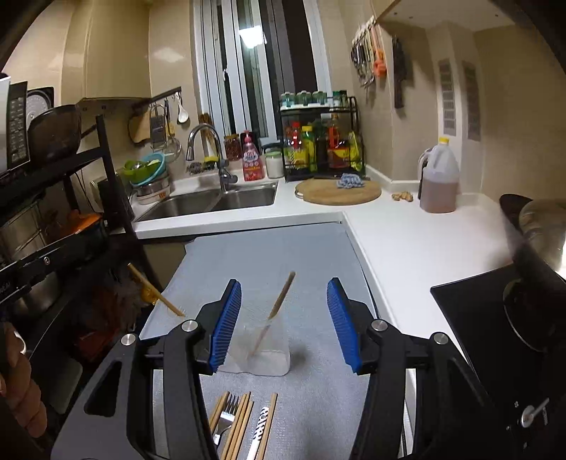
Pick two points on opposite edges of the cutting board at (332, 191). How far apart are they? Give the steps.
Actual size: about 34.0 cm
Endpoints: (295, 191), (381, 192)
Size in pixels = sqrt((381 - 295)^2 + (192 - 191)^2) = 86 px
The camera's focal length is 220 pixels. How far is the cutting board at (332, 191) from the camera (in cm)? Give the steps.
Distance from the camera = focal length * actual size / size in pixels = 220 * 34.0 / 86 = 87.0 cm
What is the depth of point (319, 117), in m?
1.031
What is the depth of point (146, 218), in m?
0.899
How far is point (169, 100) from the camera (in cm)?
100.6
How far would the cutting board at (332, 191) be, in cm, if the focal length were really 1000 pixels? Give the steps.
Distance from the camera = focal length * actual size / size in pixels = 1000 * 34.0 / 86 = 395.3 cm
